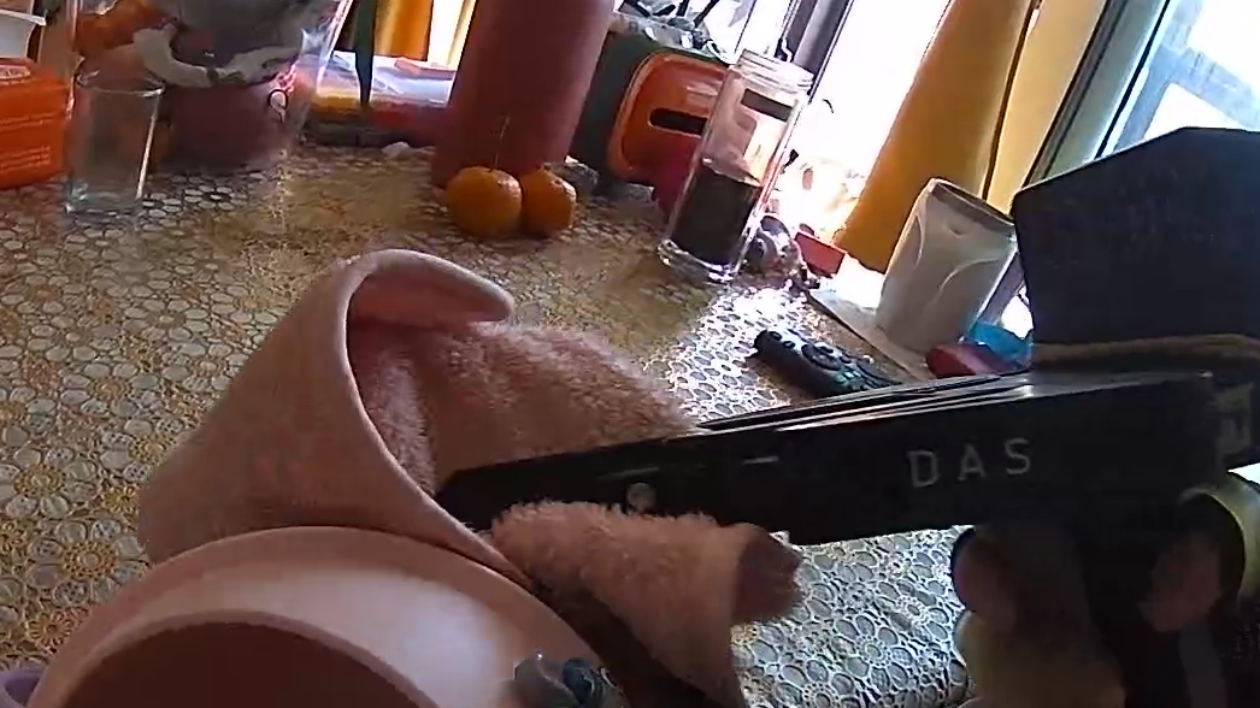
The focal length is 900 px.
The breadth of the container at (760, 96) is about 2in.
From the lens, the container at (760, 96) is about 23in away.
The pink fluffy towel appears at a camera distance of 7in.
